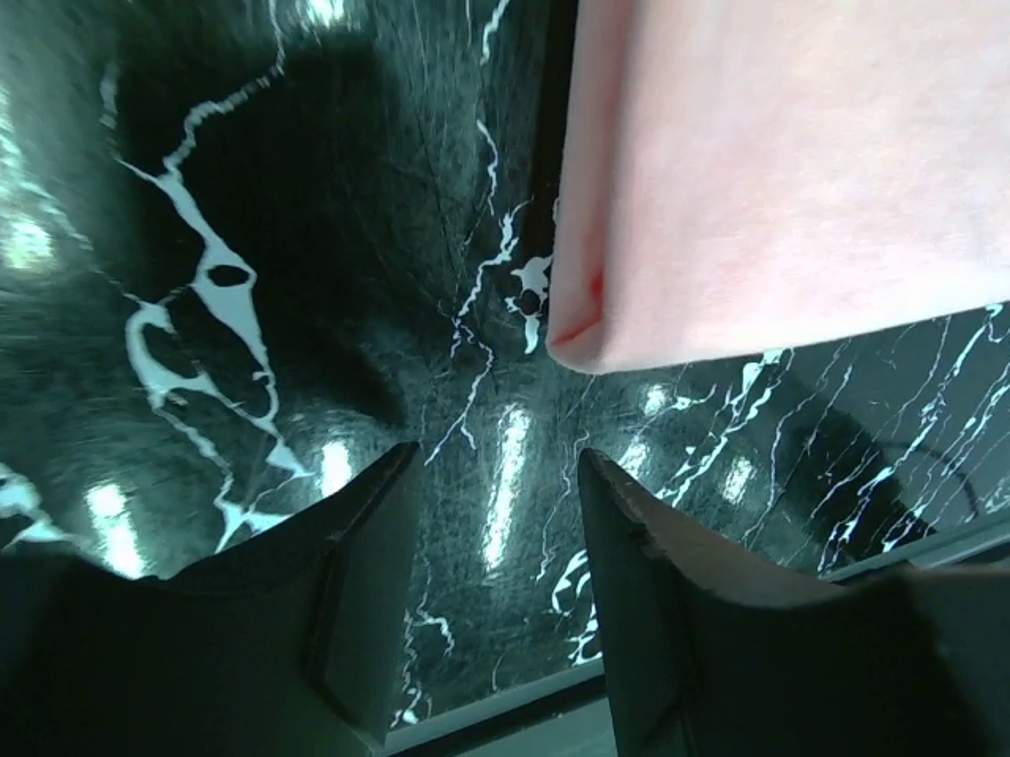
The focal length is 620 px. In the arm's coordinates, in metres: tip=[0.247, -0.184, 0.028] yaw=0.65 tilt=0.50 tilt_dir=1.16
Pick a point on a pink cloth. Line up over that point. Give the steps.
Pink cloth: pixel (786, 174)
Spot straight below the gripper: (470, 419)
Error right in the picture ~ 0.060 m
Error up in the picture ~ 0.066 m
Picture right, in the arm's axes = (cos(yaw), sin(yaw)) = (cos(0.65), sin(0.65)) = (0.796, 0.605)
Picture up, in the arm's axes = (-sin(yaw), cos(yaw)) = (-0.605, 0.796)
Move = error right * picture right + error up * picture up = 0.060 * (0.796, 0.605) + 0.066 * (-0.605, 0.796) = (0.008, 0.089) m
Target = tip + move = (0.247, -0.184) + (0.008, 0.089) = (0.255, -0.095) m
Length of the move = sqrt(0.008**2 + 0.089**2) = 0.089 m
Already lined up (within 0.02 m)? 0.089 >= 0.02, so no
